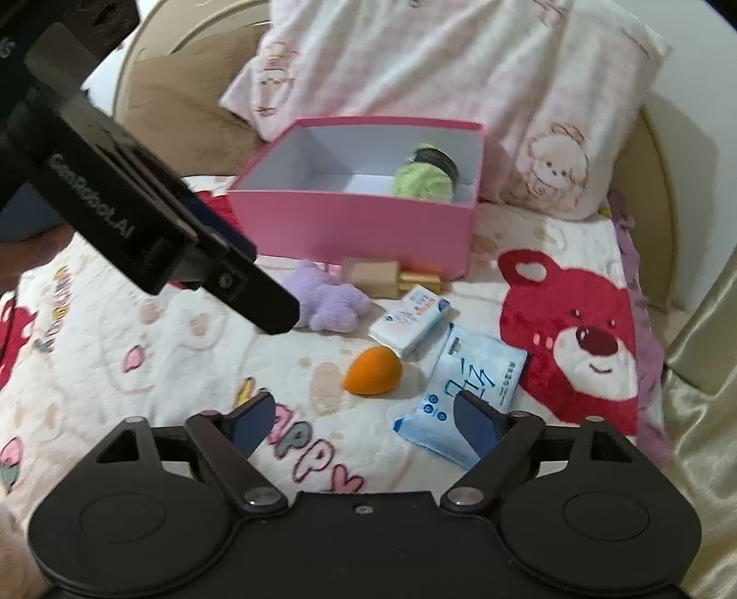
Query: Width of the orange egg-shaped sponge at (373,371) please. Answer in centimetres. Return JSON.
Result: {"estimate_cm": 4}
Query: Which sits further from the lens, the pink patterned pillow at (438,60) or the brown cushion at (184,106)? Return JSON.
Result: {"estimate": "brown cushion"}
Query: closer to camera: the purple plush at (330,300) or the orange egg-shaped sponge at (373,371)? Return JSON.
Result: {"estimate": "orange egg-shaped sponge"}
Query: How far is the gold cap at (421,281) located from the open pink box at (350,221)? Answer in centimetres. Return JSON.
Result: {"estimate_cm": 10}
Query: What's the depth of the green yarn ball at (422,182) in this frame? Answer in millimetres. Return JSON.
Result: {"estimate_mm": 383}
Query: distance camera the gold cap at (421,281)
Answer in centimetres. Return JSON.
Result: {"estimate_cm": 36}
